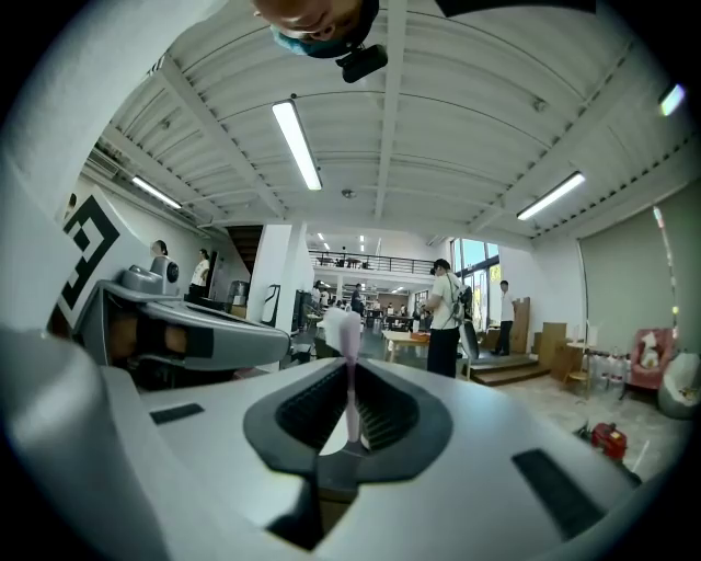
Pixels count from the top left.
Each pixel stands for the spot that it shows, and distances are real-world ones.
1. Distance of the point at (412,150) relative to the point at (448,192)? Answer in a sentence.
The distance separating the point at (448,192) and the point at (412,150) is roughly 0.79m.
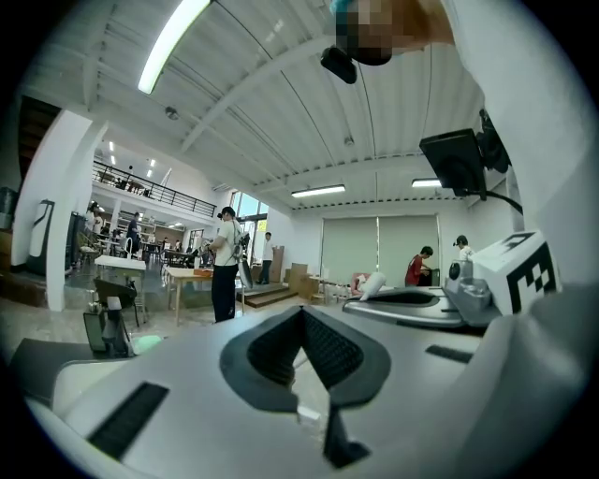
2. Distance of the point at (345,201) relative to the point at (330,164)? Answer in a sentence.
The distance separating the point at (330,164) and the point at (345,201) is roughly 1.59m.
